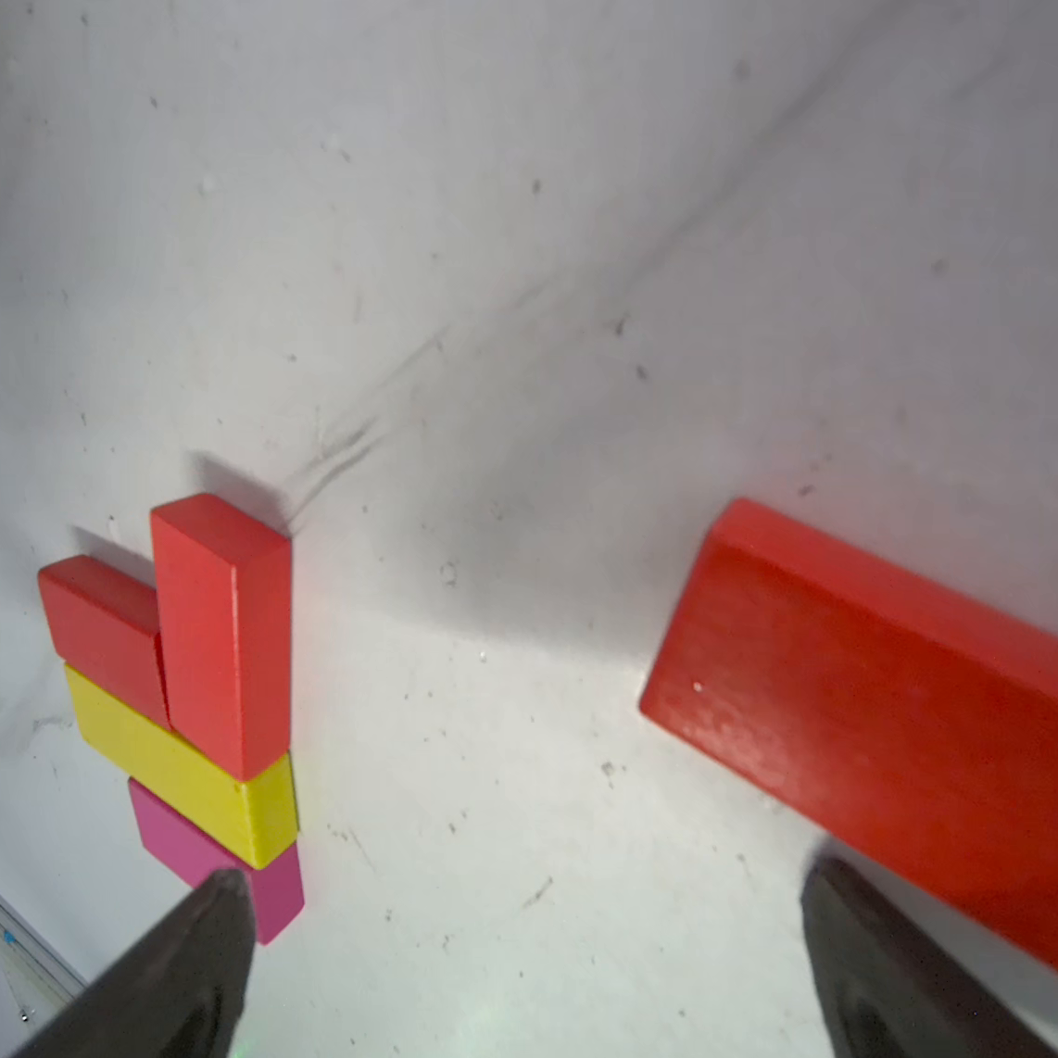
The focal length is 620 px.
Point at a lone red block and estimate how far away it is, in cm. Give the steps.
Position in the image: (995, 762)
Endpoints: (911, 882), (1056, 637)
Apparent size = √((1056 - 911)² + (882 - 637)²) = 285 px
Actual size ≈ 3.1 cm
Depth = focal length × actual size / apparent size = 620 × 3.1 / 285 = 6.7 cm
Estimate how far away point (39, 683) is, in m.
0.258
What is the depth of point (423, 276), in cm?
9.9
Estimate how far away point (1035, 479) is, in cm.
6.8
